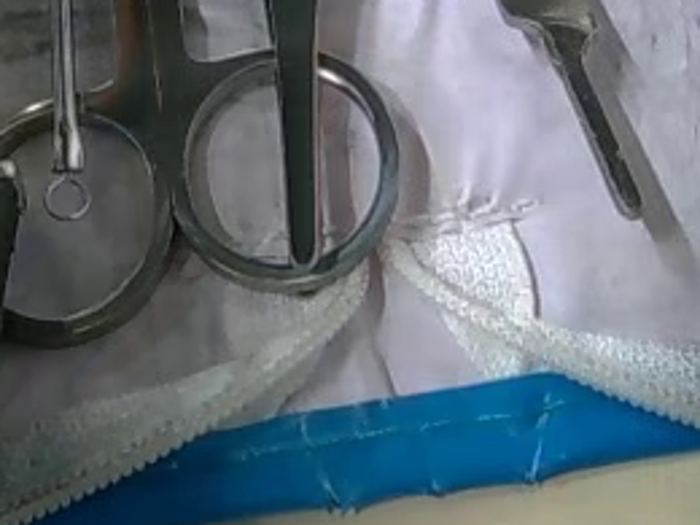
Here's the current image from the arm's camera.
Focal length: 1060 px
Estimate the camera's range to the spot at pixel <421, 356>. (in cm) The camera is 10.5cm from the spot at pixel <421, 356>.
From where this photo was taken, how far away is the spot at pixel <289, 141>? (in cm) Somewhere near 11.0cm.
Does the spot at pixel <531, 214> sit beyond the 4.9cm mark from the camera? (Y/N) Y
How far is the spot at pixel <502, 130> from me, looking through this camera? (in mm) Somewhere near 116mm.
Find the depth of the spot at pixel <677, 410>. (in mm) Looks like 103mm.
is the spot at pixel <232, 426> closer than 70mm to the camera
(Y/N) N
